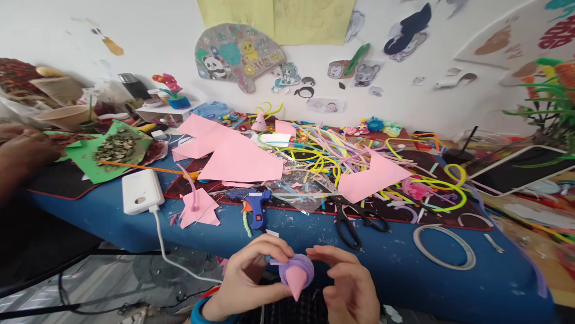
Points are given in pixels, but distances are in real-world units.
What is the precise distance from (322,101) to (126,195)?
68.5 centimetres

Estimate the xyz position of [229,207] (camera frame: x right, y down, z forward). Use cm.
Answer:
(-12.9, 13.4, 33.4)

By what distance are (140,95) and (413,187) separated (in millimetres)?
1078

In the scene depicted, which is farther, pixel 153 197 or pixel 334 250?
pixel 153 197

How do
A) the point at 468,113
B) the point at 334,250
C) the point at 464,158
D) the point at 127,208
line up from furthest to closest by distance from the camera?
the point at 468,113 > the point at 464,158 > the point at 127,208 > the point at 334,250

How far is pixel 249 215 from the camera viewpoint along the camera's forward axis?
0.319 metres

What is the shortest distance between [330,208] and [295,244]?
0.117m

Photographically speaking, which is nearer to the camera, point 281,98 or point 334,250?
point 334,250

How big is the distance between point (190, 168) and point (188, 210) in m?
0.176

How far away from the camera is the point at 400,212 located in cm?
33.3

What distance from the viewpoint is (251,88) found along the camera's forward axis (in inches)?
23.33

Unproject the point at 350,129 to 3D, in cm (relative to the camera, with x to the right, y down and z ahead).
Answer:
(23.3, -15.8, 59.7)

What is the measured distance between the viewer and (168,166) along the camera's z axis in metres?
0.438

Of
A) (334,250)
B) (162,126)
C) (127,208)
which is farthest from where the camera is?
(162,126)

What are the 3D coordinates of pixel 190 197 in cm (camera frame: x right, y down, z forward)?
(-21.7, 10.4, 33.4)

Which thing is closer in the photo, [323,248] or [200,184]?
[323,248]

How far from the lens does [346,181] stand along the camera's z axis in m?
0.383

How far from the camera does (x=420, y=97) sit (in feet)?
1.750

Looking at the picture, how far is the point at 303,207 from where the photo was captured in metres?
0.335

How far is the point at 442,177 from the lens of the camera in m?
0.422

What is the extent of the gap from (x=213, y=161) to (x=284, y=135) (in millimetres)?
248

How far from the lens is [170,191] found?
371mm

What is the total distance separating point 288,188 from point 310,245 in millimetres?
157
